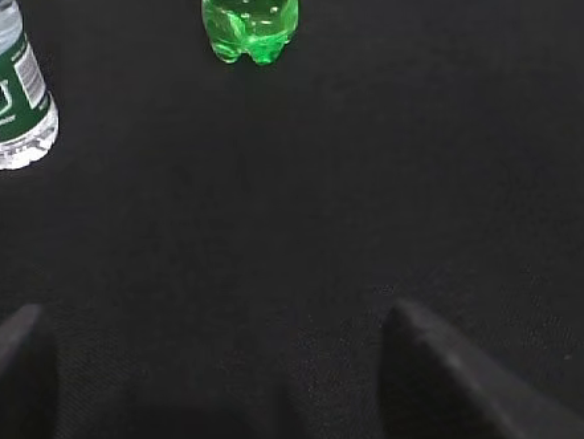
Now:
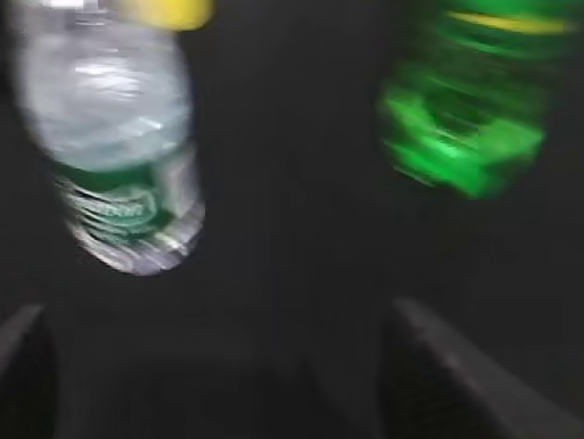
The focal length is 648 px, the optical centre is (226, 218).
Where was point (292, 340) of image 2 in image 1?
[142, 184]
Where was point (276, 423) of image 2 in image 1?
[138, 238]
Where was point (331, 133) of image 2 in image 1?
[152, 41]
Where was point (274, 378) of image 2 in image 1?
[133, 211]
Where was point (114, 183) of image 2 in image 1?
out of view
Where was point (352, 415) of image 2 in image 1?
[194, 221]
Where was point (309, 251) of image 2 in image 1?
[146, 124]
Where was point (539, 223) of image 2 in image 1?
[313, 71]
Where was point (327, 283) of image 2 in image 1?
[164, 142]
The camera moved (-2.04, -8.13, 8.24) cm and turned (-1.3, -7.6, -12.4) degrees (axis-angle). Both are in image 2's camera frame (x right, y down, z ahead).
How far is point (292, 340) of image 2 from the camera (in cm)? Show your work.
Same point in image 1: (142, 184)
Lens distortion: small
Corrected for the turn = (142, 184) rotated by (1.3, 7.6, 12.4) degrees = (238, 162)
Disparity in y = 162 - 340 = -178 px
Pixels from centre = 162 - 218 = -56 px
Depth = (focal length · move down - pixels from centre · move ahead) / disparity = (648 · (-8.13) - (-56) · 8.24) / (-178) = (-5268.24 - (-461.44)) / (-178) = -4806.8 / (-178) = 27.0 cm
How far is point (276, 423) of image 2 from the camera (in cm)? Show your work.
Same point in image 1: (138, 238)
Lens distortion: small
Corrected for the turn = (138, 238) rotated by (1.3, 7.6, 12.4) degrees = (223, 213)
Disparity in y = 213 - 423 = -210 px
Pixels from centre = 213 - 218 = -5 px
Depth = (focal length · move down - pixels from centre · move ahead) / disparity = (648 · (-8.13) - (-5) · 8.24) / (-210) = (-5268.24 - (-41.2)) / (-210) = -5227.04 / (-210) = 24.9 cm
